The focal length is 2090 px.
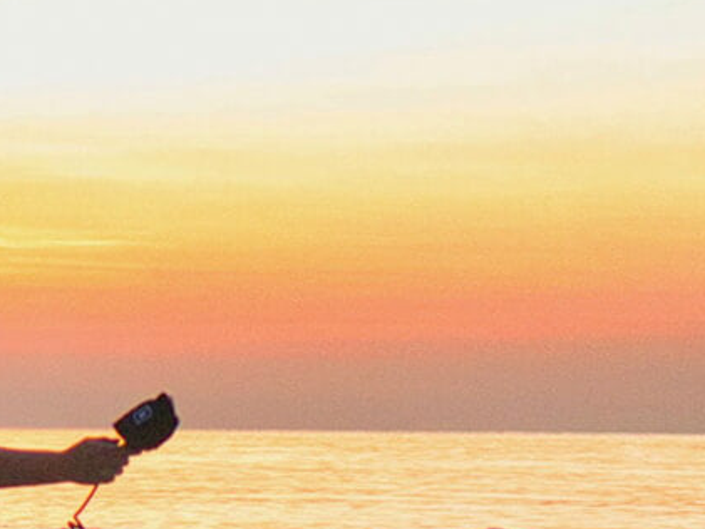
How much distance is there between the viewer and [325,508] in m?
44.9

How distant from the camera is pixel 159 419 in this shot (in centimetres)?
742

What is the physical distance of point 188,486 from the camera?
5880 cm

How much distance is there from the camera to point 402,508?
4546 centimetres

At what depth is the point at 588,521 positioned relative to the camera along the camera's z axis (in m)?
39.8
